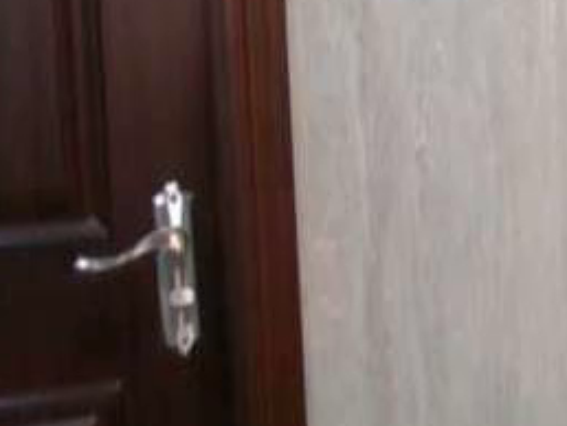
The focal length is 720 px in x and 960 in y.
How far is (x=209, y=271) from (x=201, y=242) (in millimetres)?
28

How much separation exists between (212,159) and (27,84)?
211mm

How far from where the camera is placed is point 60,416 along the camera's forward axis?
2.932 ft

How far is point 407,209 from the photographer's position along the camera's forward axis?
83.9 cm

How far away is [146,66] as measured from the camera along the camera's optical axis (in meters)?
0.889

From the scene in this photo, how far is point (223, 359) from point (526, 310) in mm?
379

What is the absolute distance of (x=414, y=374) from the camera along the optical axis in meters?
0.846

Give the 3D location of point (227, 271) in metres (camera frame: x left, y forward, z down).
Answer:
(0.061, 0.863, 0.051)

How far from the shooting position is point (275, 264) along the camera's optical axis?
2.616 feet

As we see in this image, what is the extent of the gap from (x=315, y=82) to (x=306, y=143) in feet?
0.174

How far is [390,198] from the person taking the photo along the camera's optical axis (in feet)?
2.745

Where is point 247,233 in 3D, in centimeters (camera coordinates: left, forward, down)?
(3.6, 80.1, 1.7)

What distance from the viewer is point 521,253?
857 millimetres

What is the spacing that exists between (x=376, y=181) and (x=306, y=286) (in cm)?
12.3

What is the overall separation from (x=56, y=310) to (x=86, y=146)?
0.487 feet

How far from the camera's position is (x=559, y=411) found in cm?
86.8

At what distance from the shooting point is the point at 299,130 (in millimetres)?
823

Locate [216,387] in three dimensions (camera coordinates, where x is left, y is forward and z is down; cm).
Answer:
(7.9, 91.0, 16.2)
